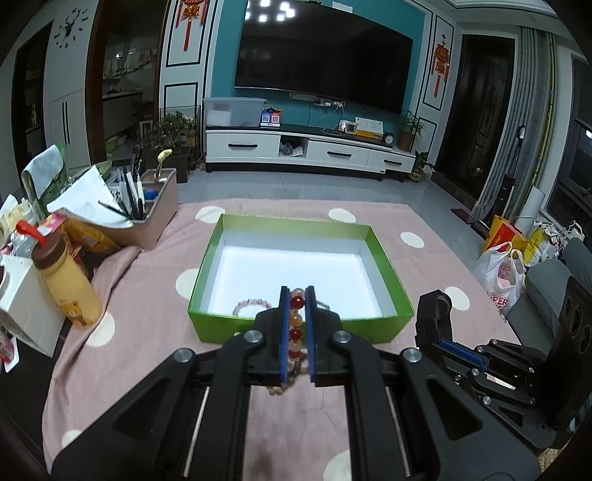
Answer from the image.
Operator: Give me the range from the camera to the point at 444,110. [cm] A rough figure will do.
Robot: 205 centimeters.
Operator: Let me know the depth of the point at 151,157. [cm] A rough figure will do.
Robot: 142 centimeters.
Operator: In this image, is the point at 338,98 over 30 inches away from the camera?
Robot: Yes.
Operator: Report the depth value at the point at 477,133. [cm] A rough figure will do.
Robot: 200 centimeters.
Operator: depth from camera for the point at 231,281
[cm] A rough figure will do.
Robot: 35 centimeters.
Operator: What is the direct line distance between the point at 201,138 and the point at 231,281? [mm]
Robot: 1740 millimeters.
